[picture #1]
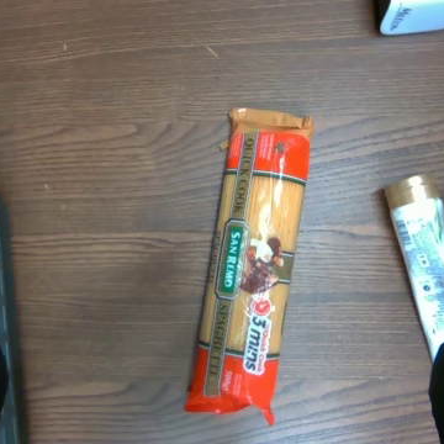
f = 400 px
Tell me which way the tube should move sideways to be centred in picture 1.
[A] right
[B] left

B

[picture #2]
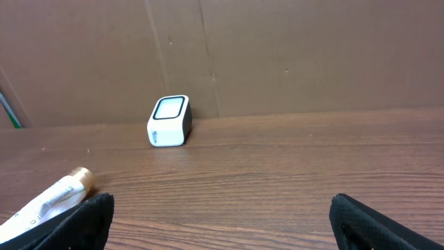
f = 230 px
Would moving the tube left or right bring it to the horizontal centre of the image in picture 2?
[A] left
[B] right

B

